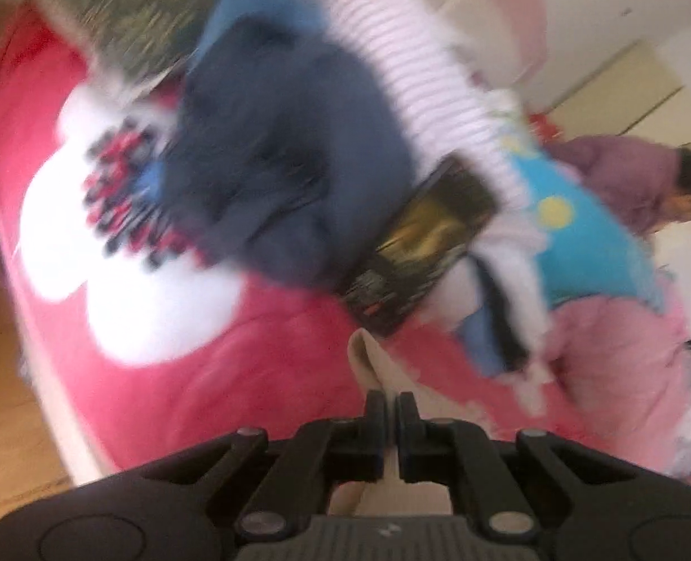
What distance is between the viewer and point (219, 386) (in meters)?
0.22

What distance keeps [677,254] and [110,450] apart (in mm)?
2823

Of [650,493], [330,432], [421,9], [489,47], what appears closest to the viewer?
[650,493]

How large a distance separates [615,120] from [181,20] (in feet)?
7.66

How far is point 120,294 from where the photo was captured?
221 millimetres

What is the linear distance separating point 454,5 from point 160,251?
993 millimetres

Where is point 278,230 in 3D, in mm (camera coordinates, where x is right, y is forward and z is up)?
(-48, 296, 36)

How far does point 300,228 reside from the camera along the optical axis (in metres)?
0.31

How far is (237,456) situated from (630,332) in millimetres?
700

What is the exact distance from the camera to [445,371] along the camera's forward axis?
15.54 inches

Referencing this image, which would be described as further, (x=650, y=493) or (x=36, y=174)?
(x=36, y=174)

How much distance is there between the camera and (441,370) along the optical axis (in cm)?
39.3

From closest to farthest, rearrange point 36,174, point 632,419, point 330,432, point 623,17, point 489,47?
point 330,432, point 36,174, point 632,419, point 489,47, point 623,17

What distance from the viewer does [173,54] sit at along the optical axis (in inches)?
11.81

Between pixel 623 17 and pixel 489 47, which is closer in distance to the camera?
pixel 489 47

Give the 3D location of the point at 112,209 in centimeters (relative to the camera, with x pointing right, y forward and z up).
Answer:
(-14.9, 23.5, 4.6)

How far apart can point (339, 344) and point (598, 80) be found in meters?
2.43

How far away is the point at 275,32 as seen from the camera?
283 mm

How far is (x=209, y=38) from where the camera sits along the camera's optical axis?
28.1cm

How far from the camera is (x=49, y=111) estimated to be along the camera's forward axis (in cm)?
23.8

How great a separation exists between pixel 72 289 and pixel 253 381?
0.13 metres

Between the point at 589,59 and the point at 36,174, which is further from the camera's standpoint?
the point at 589,59

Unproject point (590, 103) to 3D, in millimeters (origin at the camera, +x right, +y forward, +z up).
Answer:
(1347, 1924, 1025)
